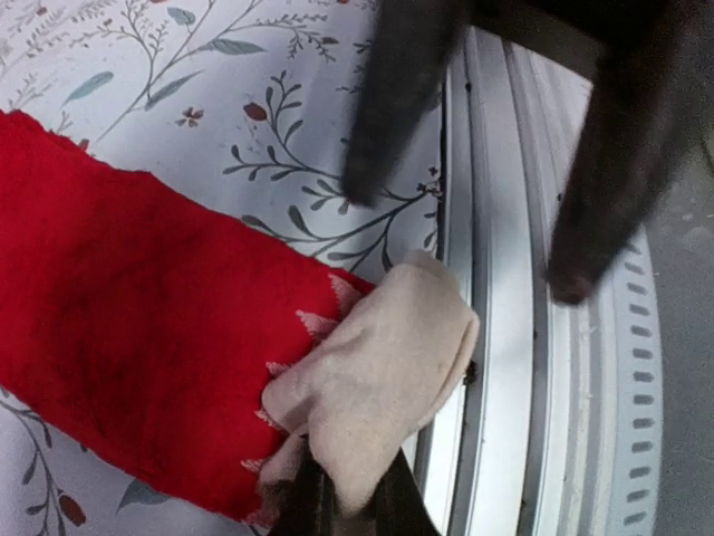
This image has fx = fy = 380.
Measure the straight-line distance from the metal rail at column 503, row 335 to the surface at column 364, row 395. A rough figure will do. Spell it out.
seven centimetres

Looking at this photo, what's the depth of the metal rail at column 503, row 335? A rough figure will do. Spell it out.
thirteen centimetres

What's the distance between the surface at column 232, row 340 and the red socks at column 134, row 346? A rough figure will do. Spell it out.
three centimetres

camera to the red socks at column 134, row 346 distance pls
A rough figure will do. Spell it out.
nine centimetres

